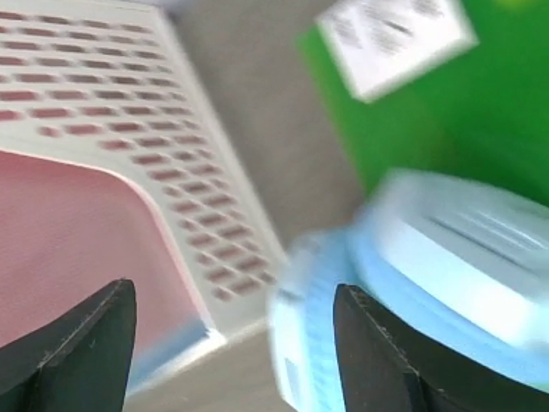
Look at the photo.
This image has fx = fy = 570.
> What is the depth value of the surface at (450,219) in centimetres? Roughly is fine. Reply in plain English.
The depth is 24cm.
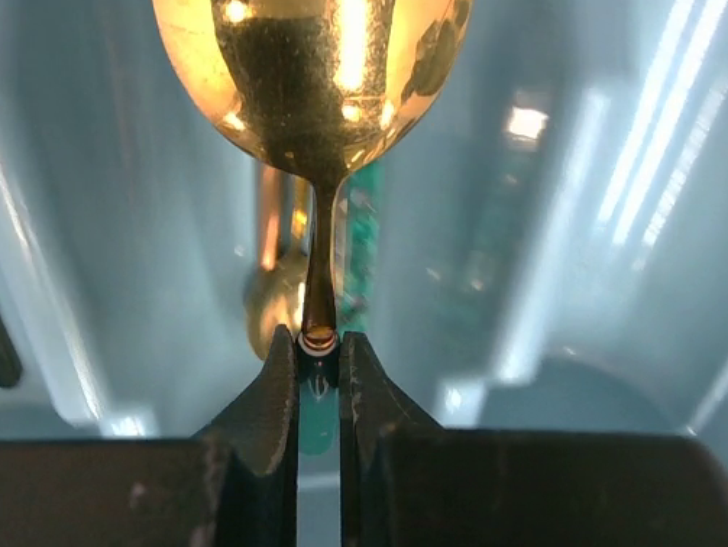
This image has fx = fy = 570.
> What is the depth value of the surface at (236,94) in centimetres? Roughly is fine. Reply in plain English.
The depth is 11cm.
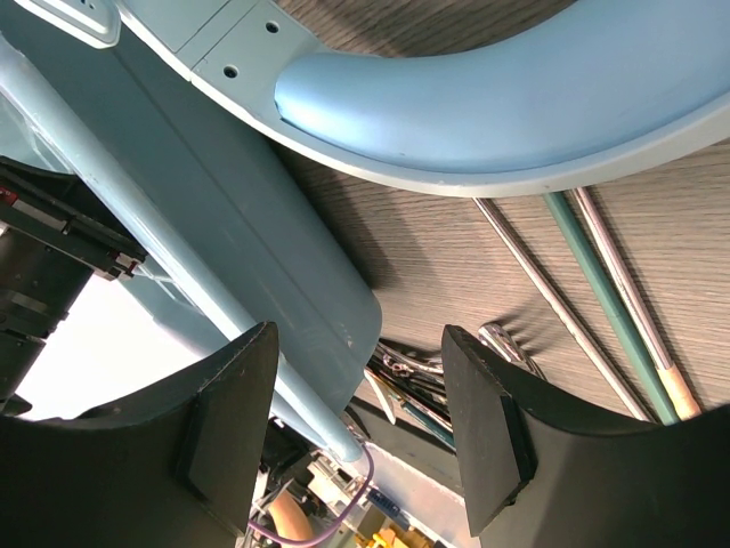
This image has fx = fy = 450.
> What is the depth value of the surface at (350,50) in centimetres? Roughly is fine. Reply in plain English.
The depth is 16cm.
